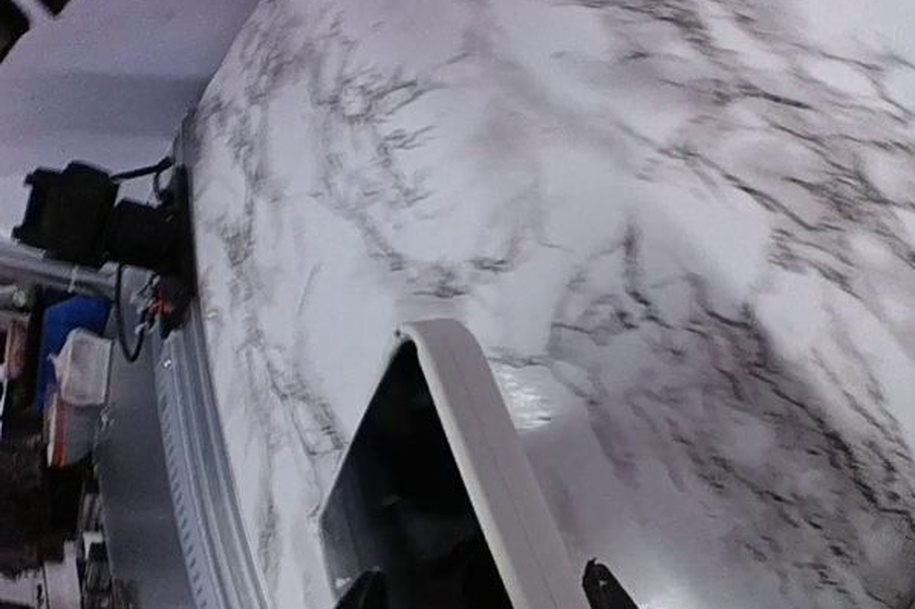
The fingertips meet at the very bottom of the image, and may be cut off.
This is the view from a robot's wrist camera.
What planar move lines the claw up with the phone located at (436,502), no forward motion? Reply in plain English. -> 0.8 cm to the left and 2.3 cm up to line up with the phone located at (436,502).
